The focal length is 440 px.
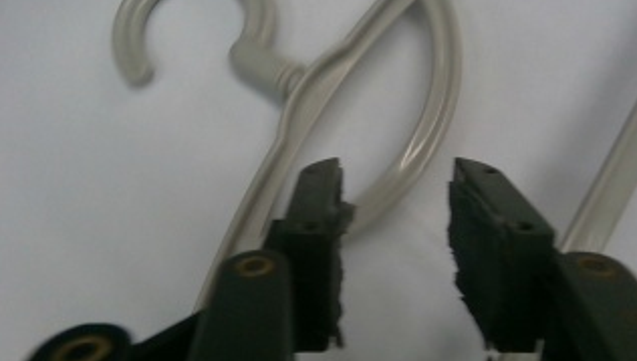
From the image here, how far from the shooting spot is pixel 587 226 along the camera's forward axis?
0.422 feet

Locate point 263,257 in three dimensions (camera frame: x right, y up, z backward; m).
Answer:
(-0.009, -0.013, -0.073)

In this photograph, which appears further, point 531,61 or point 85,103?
point 85,103

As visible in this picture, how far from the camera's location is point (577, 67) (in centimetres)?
14.8

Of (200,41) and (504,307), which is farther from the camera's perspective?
(200,41)

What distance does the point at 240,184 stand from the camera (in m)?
0.16

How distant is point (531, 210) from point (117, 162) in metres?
0.14

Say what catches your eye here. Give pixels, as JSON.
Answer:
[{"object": "hanger", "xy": [337, 71]}]

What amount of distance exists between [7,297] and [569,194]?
199 millimetres

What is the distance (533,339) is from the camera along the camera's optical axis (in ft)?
0.24

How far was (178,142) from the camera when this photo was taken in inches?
6.53

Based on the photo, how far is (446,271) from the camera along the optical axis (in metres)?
0.14

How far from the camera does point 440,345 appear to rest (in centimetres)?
14.0

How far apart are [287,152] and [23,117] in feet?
0.34

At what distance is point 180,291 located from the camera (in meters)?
0.16

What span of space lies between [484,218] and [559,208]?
8.0cm

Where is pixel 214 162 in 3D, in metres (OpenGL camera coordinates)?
(-0.037, 0.007, -0.162)

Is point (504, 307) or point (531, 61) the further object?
point (531, 61)
